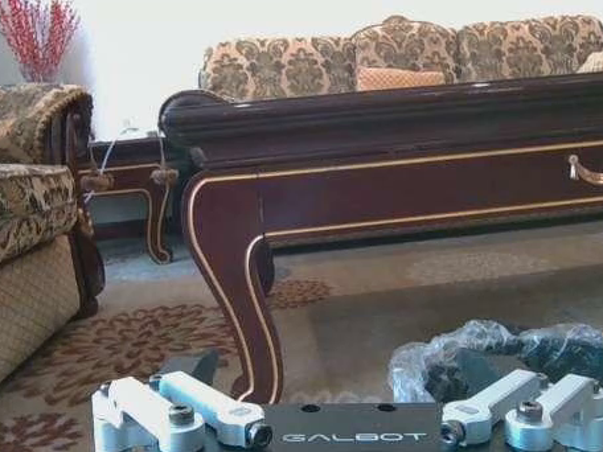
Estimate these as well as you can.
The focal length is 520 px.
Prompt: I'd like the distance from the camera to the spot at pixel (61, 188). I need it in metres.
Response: 1.21 m or so.

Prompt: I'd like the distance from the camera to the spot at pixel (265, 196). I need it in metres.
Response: 0.80 m or so.

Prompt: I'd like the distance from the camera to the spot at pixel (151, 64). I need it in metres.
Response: 2.79 m or so.

